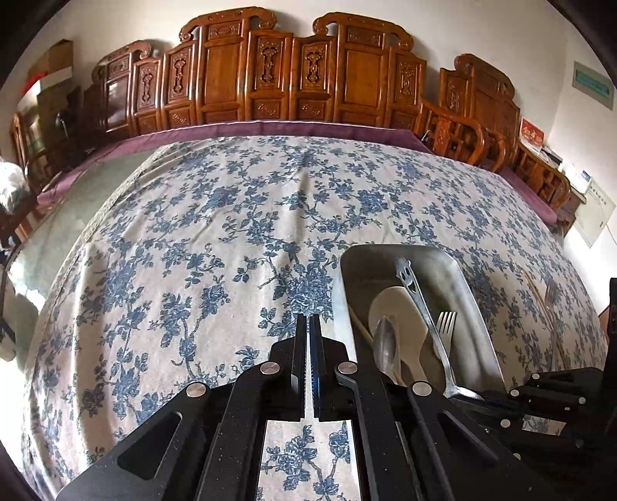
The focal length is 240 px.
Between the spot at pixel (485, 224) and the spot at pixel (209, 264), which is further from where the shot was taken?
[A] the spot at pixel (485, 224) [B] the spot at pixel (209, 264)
A
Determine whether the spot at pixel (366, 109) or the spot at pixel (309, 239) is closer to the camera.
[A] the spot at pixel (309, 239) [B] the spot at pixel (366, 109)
A
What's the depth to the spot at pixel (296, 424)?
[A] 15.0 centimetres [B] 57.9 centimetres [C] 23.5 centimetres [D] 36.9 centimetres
A
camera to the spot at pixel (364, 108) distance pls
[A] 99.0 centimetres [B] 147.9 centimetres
A
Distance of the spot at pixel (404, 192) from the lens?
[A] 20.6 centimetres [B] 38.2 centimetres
B
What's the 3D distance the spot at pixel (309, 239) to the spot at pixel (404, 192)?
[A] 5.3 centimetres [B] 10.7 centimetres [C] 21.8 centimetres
C
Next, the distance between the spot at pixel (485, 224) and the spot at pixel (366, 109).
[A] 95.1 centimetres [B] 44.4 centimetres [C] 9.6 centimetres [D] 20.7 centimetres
A
